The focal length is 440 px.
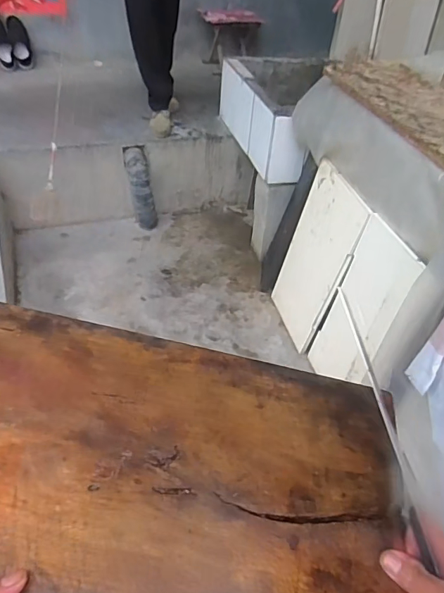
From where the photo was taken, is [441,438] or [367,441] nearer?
[367,441]

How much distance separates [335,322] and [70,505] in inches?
48.65

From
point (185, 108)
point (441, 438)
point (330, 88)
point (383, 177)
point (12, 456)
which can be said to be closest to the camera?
point (12, 456)

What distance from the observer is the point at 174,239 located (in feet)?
7.107

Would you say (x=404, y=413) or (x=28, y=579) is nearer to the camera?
(x=28, y=579)

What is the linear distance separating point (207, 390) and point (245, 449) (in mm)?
76

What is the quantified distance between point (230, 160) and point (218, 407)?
1.941 metres

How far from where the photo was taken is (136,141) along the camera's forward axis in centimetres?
203.5

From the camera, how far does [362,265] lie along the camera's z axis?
1.318 m

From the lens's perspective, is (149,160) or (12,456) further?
(149,160)

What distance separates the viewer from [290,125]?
1.623m

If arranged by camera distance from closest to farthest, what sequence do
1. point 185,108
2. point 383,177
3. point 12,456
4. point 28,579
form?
point 28,579, point 12,456, point 383,177, point 185,108

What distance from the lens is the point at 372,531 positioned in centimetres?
34.8

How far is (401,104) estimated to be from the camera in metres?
1.170

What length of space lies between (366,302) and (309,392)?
0.937m

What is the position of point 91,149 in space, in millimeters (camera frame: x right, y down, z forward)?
(-555, -624, 1965)

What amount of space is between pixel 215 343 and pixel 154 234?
0.741 meters

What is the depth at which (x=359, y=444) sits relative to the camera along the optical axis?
412mm

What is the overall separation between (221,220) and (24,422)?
193.5cm

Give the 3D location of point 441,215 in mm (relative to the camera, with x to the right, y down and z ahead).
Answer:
(514, -188, 1019)

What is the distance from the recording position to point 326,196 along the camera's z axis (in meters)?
1.460

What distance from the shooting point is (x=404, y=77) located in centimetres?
128.7

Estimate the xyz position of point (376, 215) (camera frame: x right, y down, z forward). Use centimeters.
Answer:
(43.9, -22.7, 124.6)
